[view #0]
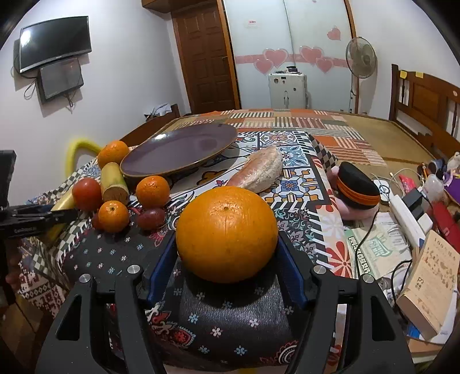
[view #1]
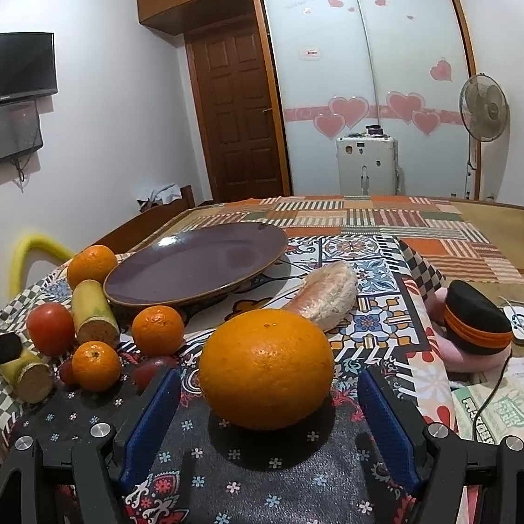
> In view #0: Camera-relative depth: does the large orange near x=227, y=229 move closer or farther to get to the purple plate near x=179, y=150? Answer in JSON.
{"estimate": "farther"}
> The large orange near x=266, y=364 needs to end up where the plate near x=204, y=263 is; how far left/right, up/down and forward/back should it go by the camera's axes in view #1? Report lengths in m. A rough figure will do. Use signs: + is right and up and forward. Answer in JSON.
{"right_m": -0.07, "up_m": 0.06, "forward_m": 0.19}
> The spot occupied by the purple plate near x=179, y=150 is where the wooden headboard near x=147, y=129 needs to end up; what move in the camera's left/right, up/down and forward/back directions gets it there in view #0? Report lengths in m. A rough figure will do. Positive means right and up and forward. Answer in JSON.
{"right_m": 0.44, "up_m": -0.34, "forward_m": -0.77}
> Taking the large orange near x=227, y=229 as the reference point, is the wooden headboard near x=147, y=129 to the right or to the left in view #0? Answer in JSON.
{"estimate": "left"}
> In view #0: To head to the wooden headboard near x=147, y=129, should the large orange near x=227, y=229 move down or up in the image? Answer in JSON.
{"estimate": "up"}
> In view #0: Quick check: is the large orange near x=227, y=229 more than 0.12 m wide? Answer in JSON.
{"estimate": false}
